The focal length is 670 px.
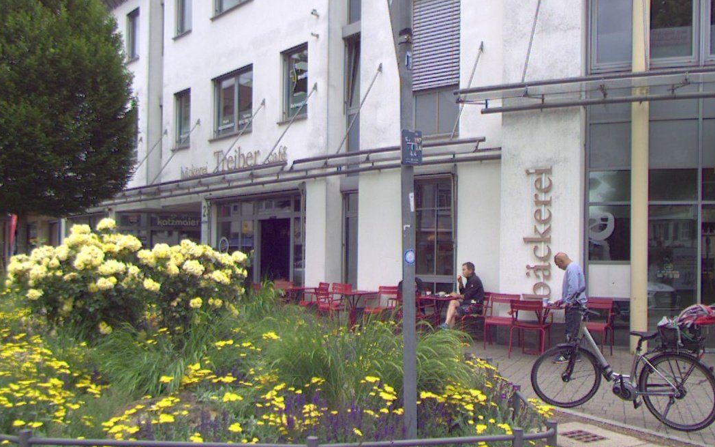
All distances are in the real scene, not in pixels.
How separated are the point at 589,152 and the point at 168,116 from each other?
13077 mm

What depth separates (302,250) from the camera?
48.9ft

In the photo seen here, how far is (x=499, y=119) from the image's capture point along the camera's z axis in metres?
11.5

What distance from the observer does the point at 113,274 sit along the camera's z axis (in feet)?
21.6

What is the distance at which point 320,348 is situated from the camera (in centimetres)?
495

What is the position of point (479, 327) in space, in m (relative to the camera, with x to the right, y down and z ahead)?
(2.03, 1.68, 11.20)

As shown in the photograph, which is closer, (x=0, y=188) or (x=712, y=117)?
(x=712, y=117)

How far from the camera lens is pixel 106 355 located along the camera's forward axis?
562 cm

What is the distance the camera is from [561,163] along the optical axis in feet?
36.0

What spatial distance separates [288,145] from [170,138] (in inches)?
244

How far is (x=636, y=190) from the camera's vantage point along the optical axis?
10652 millimetres

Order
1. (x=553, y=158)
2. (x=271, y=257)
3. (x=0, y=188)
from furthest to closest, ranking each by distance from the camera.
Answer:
(x=271, y=257), (x=0, y=188), (x=553, y=158)

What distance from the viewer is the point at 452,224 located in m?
12.2

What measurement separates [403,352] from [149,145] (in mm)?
18644

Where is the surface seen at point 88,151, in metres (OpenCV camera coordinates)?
(-5.95, -1.51, 14.74)

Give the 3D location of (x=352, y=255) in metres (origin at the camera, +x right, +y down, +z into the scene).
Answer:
(-0.11, 0.64, 13.68)

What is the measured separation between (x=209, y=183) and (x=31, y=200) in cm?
453

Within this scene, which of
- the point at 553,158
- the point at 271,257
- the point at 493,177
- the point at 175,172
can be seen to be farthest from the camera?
the point at 271,257

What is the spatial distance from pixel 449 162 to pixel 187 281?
6274 millimetres

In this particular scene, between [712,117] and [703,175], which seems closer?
[712,117]

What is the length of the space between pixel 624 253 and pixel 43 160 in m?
11.3

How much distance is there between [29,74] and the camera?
1350cm

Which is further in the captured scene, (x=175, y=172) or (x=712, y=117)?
(x=175, y=172)
